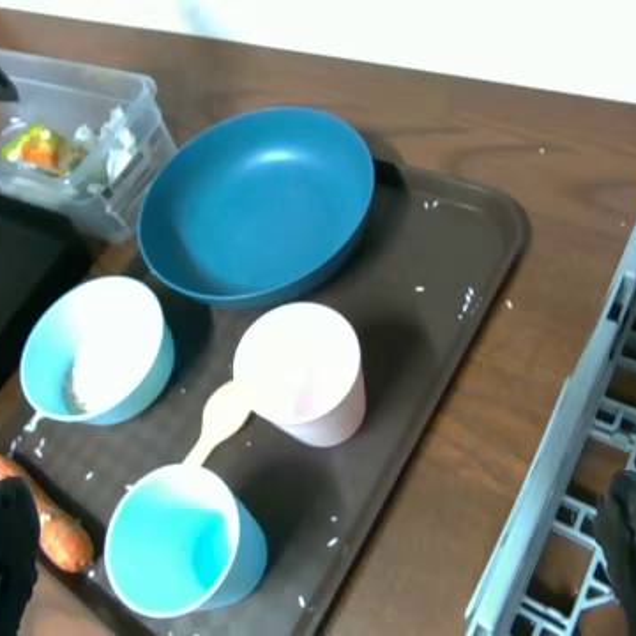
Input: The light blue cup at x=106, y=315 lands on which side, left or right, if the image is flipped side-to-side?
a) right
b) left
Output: a
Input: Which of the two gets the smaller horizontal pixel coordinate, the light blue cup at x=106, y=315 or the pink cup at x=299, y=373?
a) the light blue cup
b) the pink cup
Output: a
